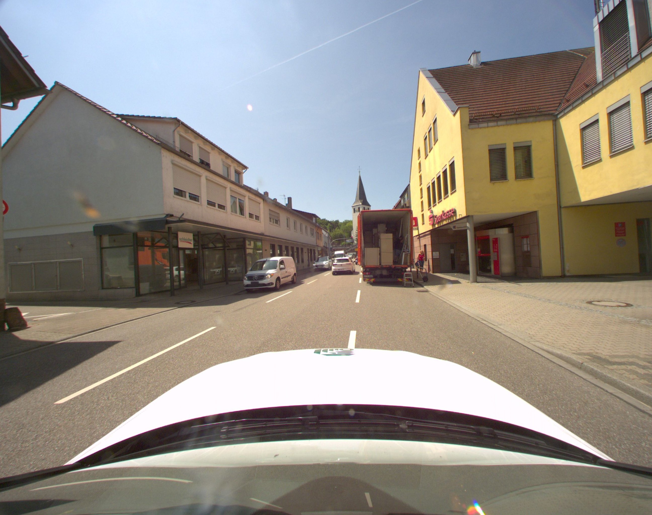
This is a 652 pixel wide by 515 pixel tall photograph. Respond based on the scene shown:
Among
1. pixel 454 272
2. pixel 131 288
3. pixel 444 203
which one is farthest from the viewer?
pixel 454 272

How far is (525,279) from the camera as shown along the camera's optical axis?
11051 millimetres

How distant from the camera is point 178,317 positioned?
7150mm

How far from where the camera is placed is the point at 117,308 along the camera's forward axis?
357 inches

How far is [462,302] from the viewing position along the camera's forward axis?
769cm

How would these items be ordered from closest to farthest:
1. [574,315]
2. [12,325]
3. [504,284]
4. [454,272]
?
[574,315] → [12,325] → [504,284] → [454,272]

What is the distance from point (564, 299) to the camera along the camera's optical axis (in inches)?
266

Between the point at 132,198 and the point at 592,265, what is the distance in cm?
2080

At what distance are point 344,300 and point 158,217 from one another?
9.35m

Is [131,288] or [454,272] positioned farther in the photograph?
[454,272]

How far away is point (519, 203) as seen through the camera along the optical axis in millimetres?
10914

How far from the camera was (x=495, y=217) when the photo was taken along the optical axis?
12.6m

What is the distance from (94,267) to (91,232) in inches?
66.7

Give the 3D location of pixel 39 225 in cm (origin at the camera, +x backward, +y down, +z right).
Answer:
(-1253, -153, -1493)

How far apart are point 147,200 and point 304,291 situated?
832 cm

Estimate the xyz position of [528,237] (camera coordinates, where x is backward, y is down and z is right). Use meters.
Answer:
(-11.60, -0.90, 9.39)

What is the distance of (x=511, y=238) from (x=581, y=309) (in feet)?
26.7

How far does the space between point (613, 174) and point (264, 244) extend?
2044cm

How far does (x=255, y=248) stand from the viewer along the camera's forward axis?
2108 centimetres

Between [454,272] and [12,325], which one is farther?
[454,272]

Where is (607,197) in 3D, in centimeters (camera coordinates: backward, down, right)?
(-932, -219, 1058)

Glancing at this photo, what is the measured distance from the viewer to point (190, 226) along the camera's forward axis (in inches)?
469
